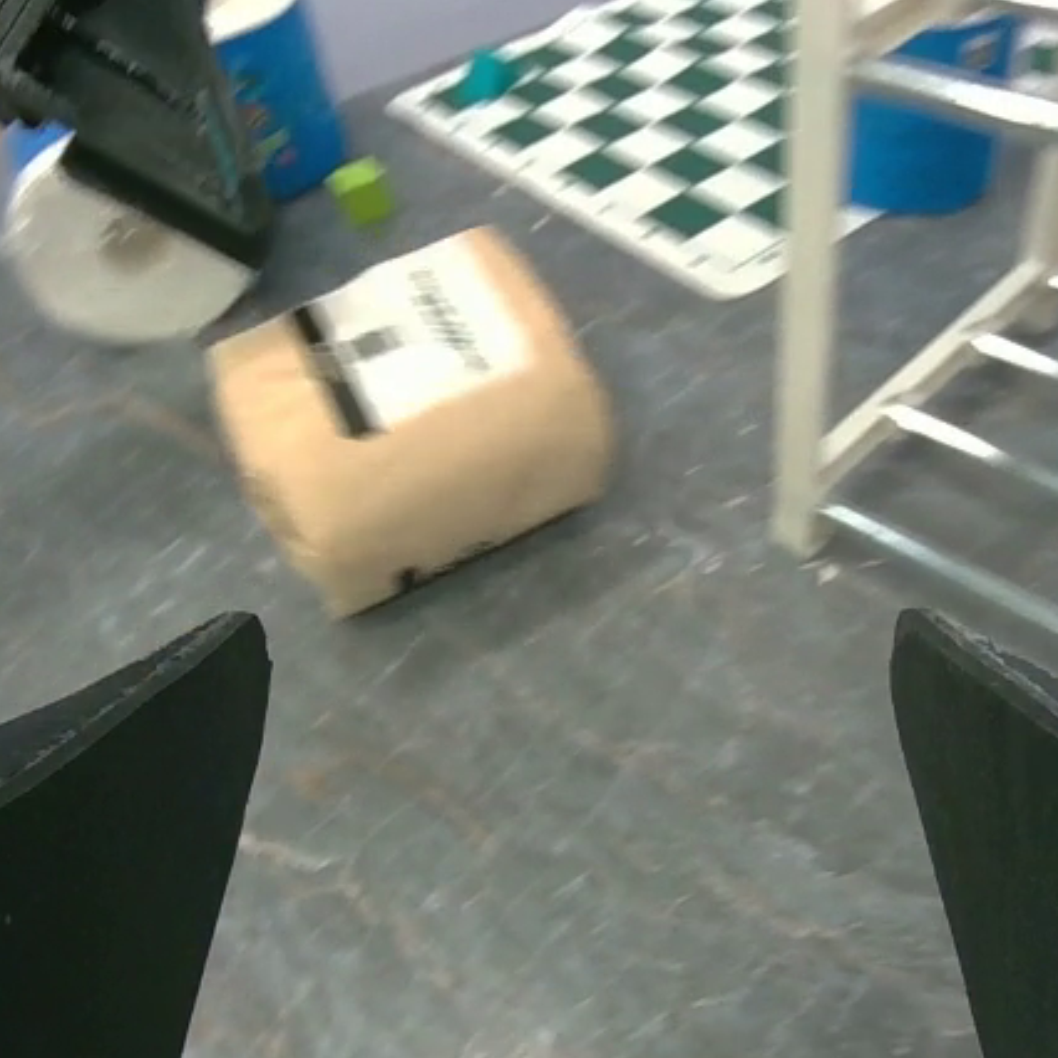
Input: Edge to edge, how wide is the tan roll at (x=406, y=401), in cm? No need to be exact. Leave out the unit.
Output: 12
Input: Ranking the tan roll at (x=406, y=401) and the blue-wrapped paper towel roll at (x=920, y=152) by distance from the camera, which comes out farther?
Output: blue-wrapped paper towel roll
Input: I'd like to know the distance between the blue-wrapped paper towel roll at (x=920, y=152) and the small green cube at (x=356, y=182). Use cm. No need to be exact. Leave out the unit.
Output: 30
